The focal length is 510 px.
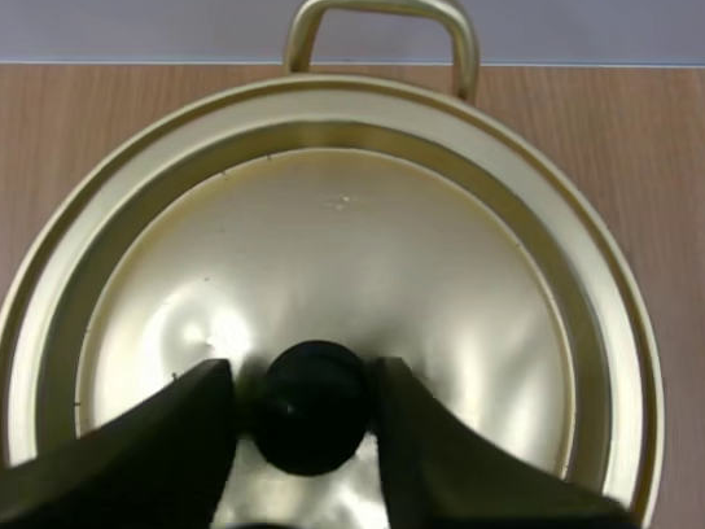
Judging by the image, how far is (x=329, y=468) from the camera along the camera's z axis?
11.5 centimetres

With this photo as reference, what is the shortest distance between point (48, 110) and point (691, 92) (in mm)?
277

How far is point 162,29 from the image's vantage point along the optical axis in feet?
0.632

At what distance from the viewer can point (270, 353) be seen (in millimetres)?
131

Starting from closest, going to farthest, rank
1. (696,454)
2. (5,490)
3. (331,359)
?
(5,490) < (331,359) < (696,454)

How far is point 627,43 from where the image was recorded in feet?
0.651

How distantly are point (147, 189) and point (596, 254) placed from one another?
12.0 centimetres

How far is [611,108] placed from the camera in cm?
21.1

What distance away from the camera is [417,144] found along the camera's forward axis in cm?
13.4

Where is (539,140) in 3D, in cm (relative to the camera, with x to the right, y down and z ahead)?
(7.9, -5.2, 21.0)

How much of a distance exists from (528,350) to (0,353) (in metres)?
0.136

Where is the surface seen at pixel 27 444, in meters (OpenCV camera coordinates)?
(-0.082, 0.046, 0.129)

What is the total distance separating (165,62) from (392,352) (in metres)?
0.165

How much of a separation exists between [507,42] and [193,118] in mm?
132

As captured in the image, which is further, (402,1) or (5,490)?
(402,1)

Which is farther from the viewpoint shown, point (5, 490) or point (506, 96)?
point (506, 96)

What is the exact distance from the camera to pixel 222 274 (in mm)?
135

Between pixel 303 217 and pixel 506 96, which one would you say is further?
pixel 506 96

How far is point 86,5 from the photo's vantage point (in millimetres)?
178

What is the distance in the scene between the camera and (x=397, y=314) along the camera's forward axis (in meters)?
0.133

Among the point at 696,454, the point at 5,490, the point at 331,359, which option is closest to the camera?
the point at 5,490

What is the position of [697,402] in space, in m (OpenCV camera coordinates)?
(0.138, 0.055, 0.199)

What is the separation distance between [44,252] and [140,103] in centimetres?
10.5
